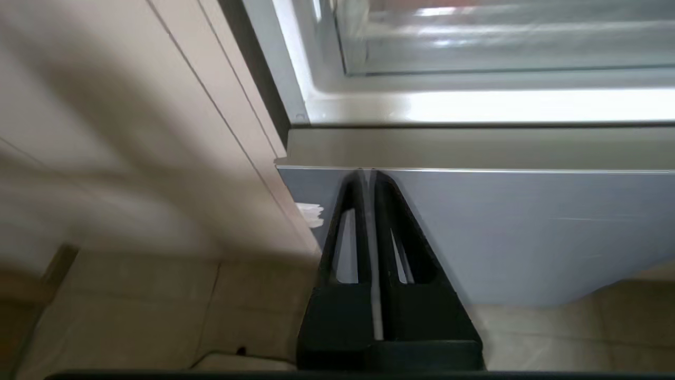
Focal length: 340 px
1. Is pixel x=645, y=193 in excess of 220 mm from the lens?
Yes.
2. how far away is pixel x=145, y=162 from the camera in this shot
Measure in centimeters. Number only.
60.8
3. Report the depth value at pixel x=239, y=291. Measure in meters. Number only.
1.110
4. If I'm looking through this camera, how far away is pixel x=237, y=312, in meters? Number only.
1.082
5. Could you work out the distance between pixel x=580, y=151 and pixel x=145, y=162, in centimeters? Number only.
65.7
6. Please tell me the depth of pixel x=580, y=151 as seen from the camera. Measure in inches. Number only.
14.9
